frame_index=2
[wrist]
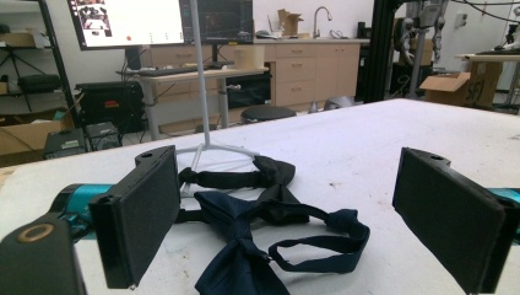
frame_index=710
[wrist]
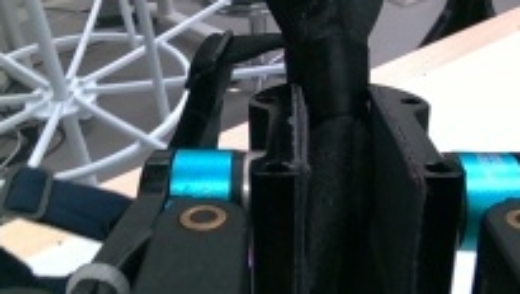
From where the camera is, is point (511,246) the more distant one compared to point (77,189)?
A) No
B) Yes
A)
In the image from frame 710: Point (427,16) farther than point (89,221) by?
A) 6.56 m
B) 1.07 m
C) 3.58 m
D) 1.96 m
D)
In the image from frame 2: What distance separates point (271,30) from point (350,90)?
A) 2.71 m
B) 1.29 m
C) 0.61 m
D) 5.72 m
B)
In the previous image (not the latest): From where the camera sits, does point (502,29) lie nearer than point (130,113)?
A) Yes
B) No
B)
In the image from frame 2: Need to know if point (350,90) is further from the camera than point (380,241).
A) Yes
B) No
A)
